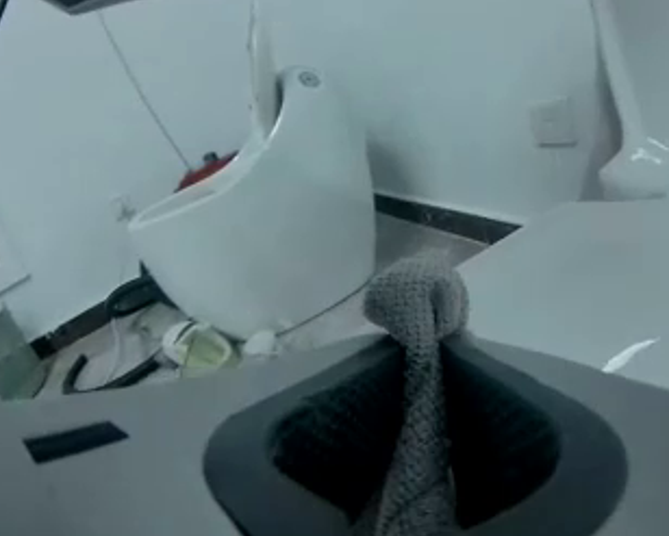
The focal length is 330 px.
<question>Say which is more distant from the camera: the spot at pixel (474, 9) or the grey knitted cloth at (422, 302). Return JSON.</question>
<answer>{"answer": "spot at pixel (474, 9)"}</answer>
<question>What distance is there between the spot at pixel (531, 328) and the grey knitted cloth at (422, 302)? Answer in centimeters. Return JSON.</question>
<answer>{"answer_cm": 5.5}</answer>
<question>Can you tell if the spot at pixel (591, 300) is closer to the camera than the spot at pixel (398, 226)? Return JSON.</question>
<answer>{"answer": true}</answer>
